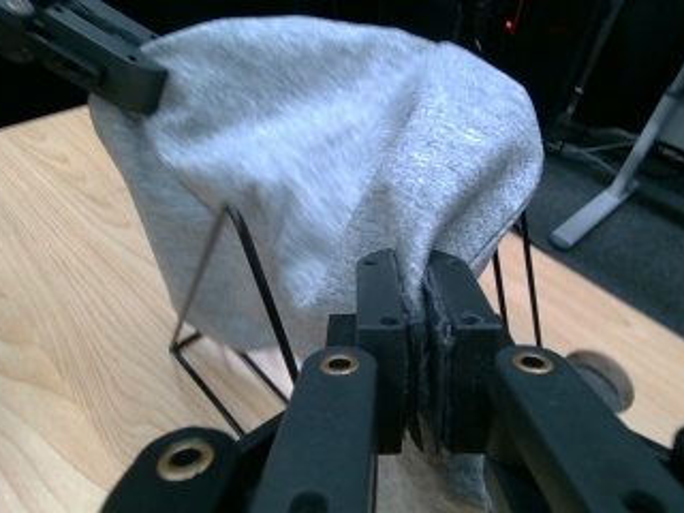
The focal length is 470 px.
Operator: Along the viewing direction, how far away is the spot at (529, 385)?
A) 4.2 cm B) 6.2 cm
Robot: B)
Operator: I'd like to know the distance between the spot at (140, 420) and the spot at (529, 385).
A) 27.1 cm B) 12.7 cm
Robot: A)
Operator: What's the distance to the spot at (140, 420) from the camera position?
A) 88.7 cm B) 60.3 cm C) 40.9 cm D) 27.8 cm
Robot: D)
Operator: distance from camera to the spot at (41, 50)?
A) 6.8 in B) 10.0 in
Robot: A)
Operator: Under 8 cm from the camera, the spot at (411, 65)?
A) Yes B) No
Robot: B)
